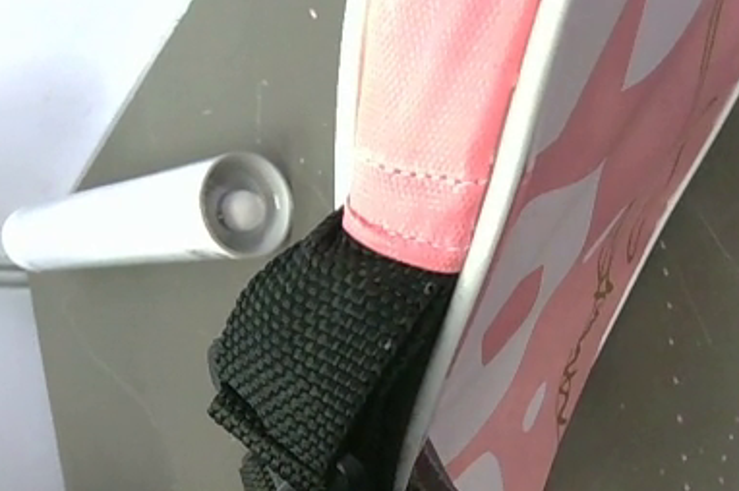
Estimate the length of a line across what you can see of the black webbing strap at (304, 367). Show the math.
True size: about 2.7 cm
Edge pixels: (227, 325), (405, 422)
Size in pixels = sqrt((405 - 227)^2 + (422 - 325)^2) = 203 px
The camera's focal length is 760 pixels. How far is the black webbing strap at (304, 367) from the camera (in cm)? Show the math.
Depth = focal length * true size / size in pixels = 760 * 2.7 / 203 = 10.1 cm
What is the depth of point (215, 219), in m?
0.47
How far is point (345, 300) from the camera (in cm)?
9.6
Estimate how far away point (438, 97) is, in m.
0.09
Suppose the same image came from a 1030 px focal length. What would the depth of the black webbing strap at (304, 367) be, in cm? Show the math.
Depth = focal length * true size / size in pixels = 1030 * 2.7 / 203 = 13.7 cm
